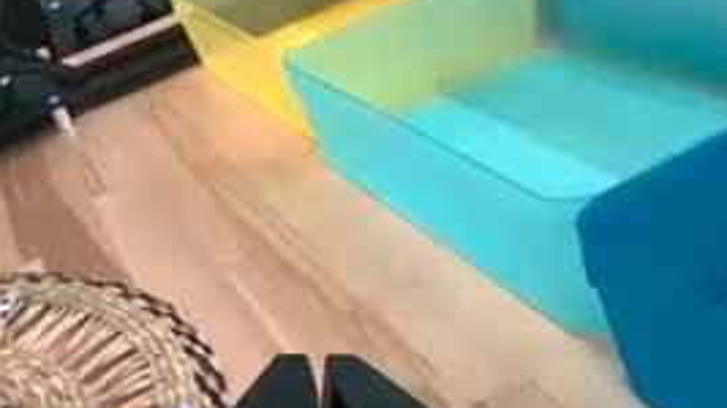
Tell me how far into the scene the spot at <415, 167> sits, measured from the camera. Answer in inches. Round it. 16 inches
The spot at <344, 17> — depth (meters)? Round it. 0.73 meters
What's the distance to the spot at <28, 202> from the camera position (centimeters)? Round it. 60 centimeters
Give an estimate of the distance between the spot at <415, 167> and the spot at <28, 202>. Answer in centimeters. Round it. 31 centimeters
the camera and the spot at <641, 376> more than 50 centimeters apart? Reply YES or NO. NO
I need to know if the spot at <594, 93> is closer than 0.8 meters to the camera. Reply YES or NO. YES
